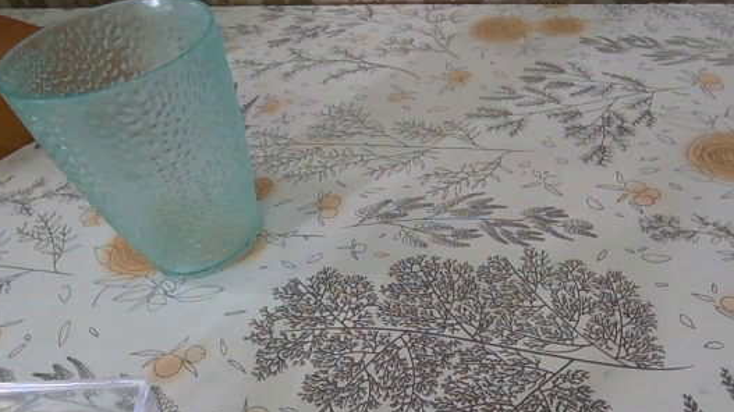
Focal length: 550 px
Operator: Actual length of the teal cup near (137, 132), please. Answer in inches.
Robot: 4.3
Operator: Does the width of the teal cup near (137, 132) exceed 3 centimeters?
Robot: yes
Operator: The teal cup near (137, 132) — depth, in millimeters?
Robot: 176
